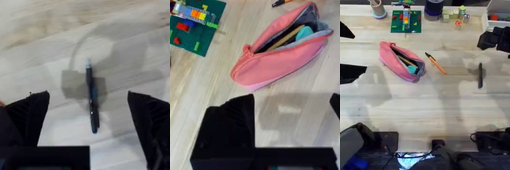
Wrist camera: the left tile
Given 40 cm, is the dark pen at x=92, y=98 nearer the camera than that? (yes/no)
Yes

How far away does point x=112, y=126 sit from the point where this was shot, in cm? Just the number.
34.1

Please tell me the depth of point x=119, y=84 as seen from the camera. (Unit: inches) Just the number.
12.9

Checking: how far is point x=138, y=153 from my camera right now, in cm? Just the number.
34.6

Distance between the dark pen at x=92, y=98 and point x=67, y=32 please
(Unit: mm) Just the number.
133

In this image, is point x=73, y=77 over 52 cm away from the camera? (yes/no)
No

